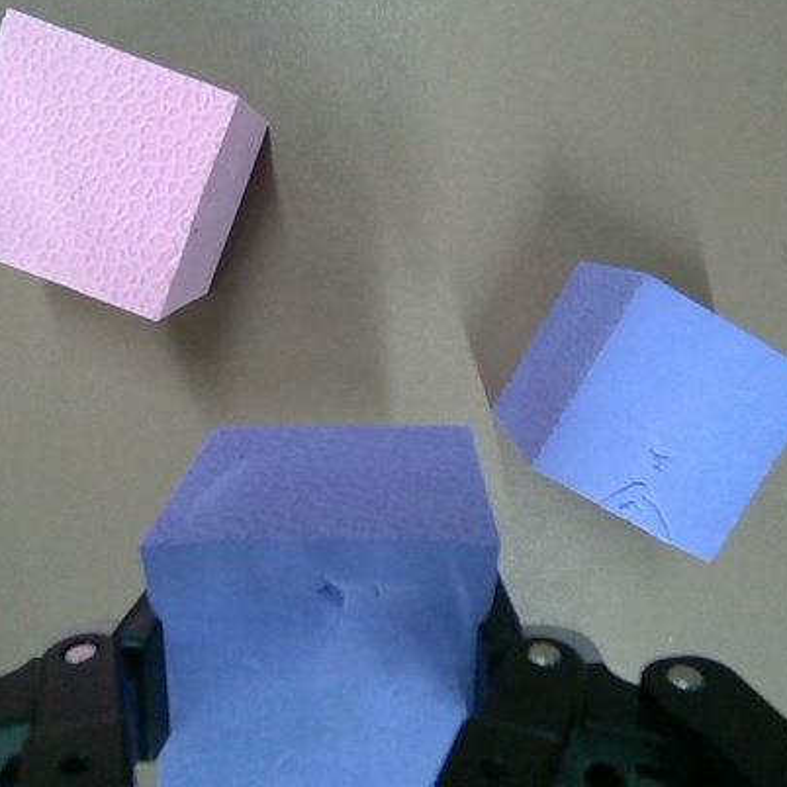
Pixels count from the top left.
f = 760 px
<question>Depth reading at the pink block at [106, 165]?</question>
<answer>18.8 cm</answer>
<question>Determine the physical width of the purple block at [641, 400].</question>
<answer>7.8 cm</answer>
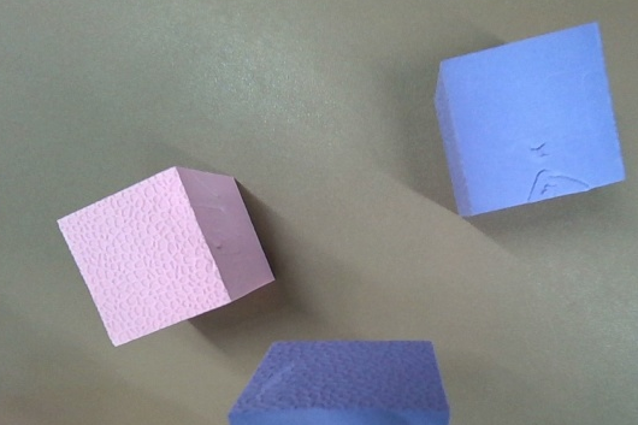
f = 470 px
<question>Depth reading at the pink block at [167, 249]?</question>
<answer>19.6 cm</answer>
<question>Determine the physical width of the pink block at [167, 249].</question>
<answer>8.2 cm</answer>
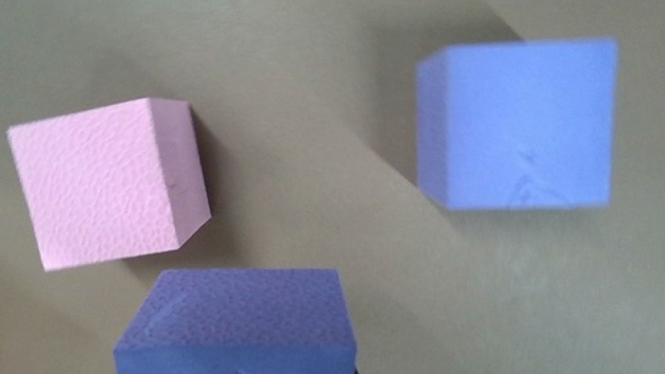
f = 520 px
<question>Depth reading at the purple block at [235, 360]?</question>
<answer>12.2 cm</answer>
